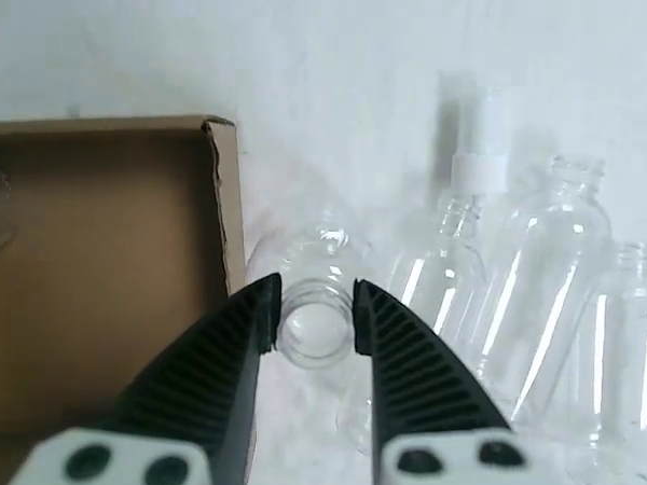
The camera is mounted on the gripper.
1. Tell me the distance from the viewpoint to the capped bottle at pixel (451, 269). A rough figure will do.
~23 cm
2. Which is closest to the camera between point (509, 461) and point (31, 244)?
point (509, 461)
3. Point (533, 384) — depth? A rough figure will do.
~24 cm
